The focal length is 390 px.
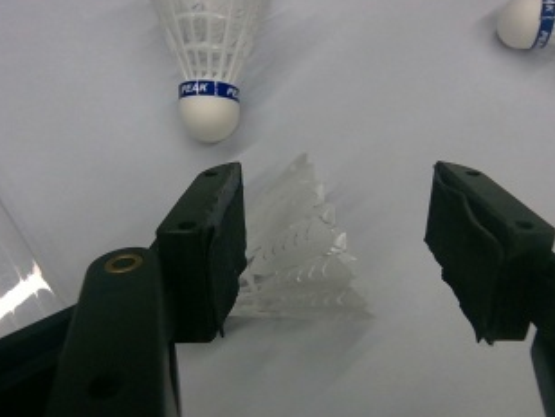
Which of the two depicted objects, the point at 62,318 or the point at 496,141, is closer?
the point at 62,318

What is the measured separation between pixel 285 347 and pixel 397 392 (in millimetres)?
49

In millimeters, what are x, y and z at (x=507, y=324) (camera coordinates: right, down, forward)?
(49, 24, 78)

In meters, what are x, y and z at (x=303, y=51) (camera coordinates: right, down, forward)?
(0.014, -0.079, 0.197)

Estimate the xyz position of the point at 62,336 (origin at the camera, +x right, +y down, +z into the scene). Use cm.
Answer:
(-3.8, 2.3, 7.2)

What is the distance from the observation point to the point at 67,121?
0.187 m

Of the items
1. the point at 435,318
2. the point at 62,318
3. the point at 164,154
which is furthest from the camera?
the point at 164,154

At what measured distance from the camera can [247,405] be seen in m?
0.154

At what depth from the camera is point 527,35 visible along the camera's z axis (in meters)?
0.182

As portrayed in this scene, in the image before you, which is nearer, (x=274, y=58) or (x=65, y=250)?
(x=65, y=250)

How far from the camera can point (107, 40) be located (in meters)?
0.199

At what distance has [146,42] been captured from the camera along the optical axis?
198mm

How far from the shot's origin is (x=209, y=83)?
0.163 metres

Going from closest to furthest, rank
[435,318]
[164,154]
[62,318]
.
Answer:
[62,318] < [435,318] < [164,154]

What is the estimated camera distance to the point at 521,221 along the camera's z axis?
0.074 m

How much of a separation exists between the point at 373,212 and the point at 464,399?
0.086m

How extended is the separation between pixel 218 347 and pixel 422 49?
0.174 m

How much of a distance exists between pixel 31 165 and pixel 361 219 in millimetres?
148

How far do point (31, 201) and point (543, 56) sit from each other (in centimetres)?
26.0

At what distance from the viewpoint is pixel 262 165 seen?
181 mm

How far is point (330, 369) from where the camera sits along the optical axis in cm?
15.7

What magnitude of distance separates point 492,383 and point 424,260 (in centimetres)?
5.7
